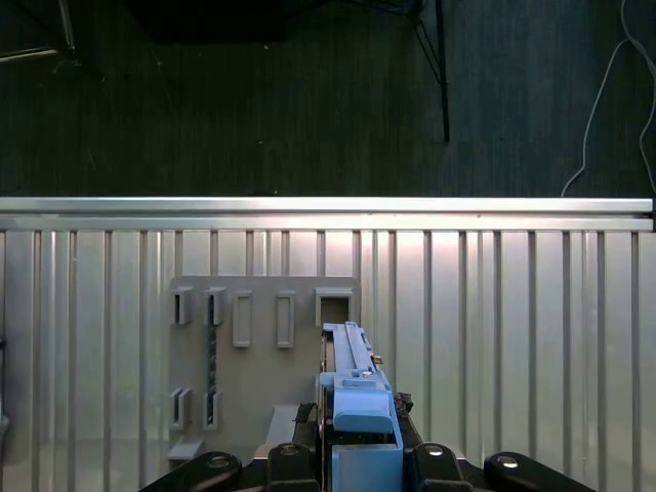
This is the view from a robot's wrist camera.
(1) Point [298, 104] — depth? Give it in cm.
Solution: 128.5 cm
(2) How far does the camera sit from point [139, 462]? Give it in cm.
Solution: 44.5 cm
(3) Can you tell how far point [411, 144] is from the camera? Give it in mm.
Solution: 1292 mm
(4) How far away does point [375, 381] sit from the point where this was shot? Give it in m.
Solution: 0.141 m
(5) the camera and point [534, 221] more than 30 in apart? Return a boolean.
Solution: false
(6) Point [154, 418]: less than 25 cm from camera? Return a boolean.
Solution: false
